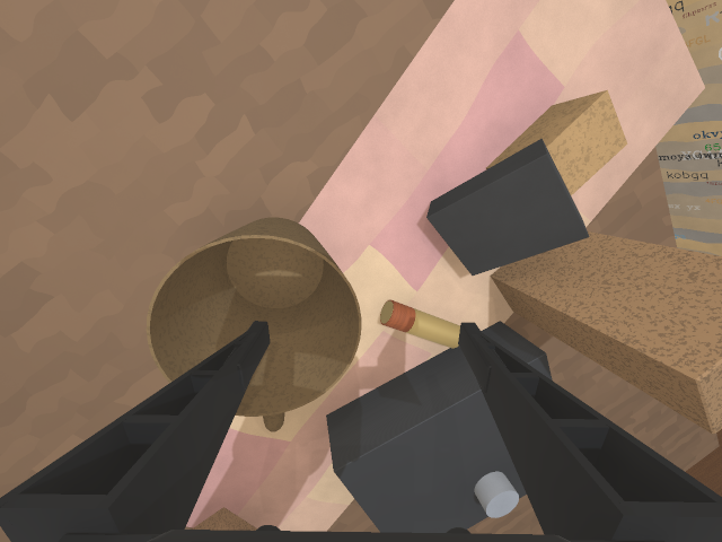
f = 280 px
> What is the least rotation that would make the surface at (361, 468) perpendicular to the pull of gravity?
About 0 degrees.
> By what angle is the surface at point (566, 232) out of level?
About 40 degrees.
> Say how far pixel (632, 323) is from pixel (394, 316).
About 13.6 centimetres.
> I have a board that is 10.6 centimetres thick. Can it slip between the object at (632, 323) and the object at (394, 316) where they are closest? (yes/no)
No.
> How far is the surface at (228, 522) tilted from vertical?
About 0 degrees.
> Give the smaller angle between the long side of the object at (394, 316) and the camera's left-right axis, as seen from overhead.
About 26 degrees.
